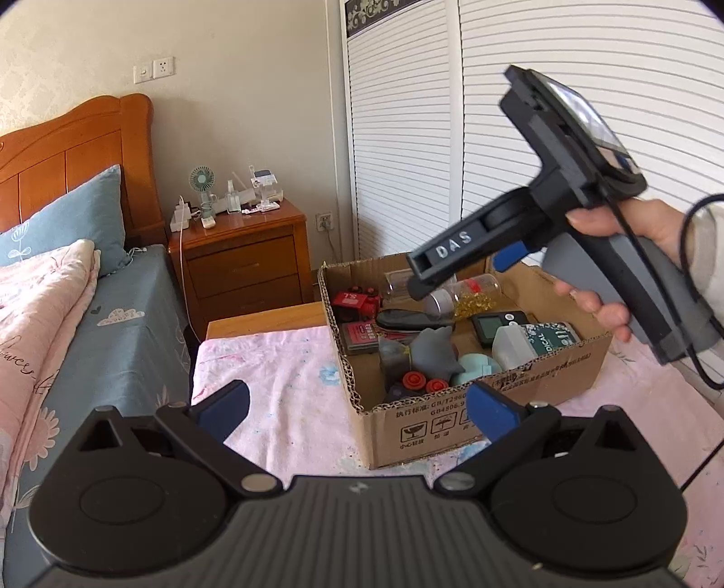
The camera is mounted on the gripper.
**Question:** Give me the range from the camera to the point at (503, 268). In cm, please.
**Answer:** I'd say 29.6 cm.

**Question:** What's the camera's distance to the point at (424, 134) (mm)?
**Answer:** Maybe 887 mm.

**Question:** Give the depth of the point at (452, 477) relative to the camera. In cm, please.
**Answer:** 6.1 cm or so.

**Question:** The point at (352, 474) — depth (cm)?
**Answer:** 25.0 cm.

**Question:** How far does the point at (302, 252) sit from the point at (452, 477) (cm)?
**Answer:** It comes to 114.4 cm.

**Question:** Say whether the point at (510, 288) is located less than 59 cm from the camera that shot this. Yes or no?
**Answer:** Yes.

